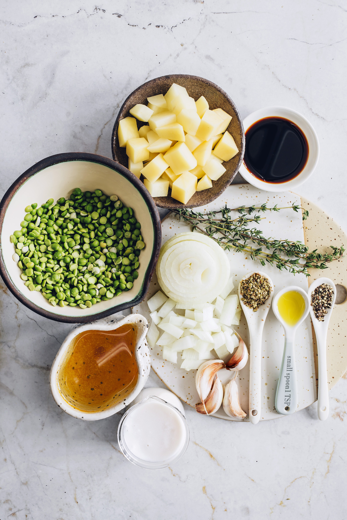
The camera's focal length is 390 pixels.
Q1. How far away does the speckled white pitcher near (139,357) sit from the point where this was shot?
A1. about 0.330 metres

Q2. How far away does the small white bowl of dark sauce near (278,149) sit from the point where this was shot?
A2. about 0.398 metres

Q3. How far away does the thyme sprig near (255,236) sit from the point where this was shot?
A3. about 0.405 metres

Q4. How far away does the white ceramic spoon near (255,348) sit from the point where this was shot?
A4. about 0.398 metres

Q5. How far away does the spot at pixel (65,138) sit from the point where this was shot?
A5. about 0.410 metres

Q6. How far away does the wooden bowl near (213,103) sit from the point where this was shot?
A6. about 0.377 metres

